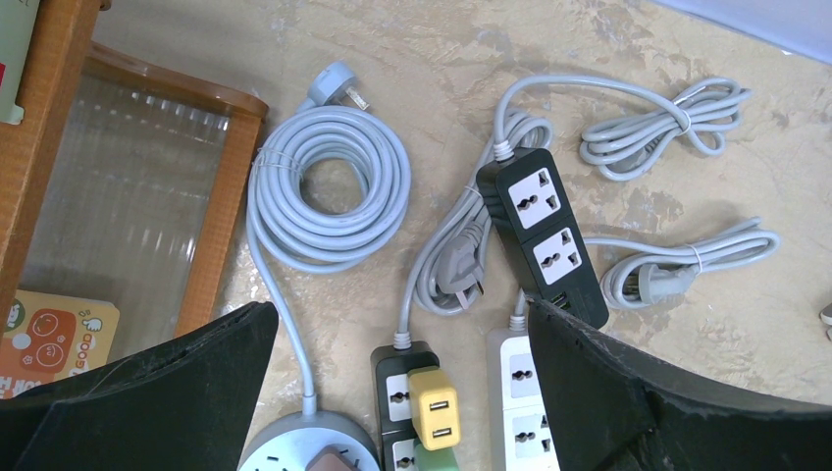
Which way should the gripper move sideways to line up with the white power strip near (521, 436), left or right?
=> right
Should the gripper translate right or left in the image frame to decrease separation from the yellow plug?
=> right
